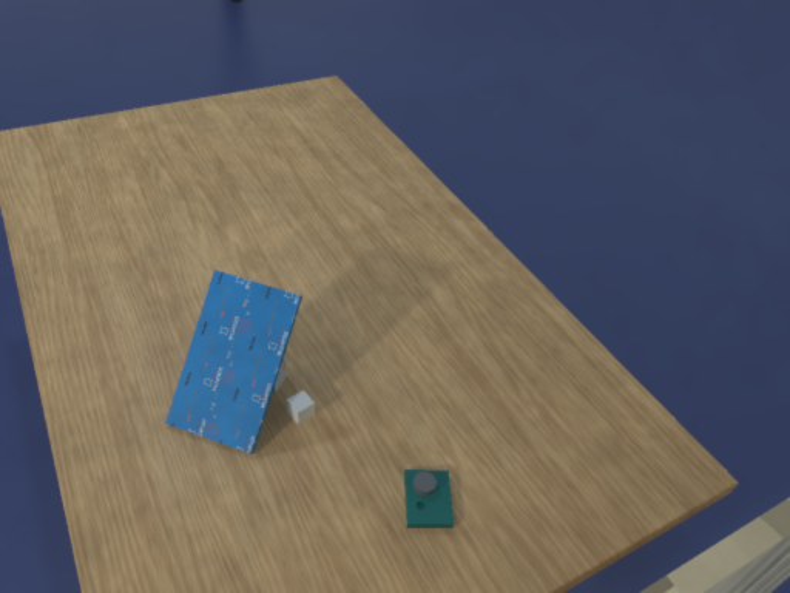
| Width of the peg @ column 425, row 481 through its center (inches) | 1.1 |
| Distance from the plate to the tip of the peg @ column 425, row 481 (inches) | 0.4 |
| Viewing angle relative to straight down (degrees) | 46 |
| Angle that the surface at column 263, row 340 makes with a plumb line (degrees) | 48 |
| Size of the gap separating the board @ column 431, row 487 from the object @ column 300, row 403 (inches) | 5.8 |
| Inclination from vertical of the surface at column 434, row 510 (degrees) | 90 |
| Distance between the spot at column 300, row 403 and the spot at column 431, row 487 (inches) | 8.1 |
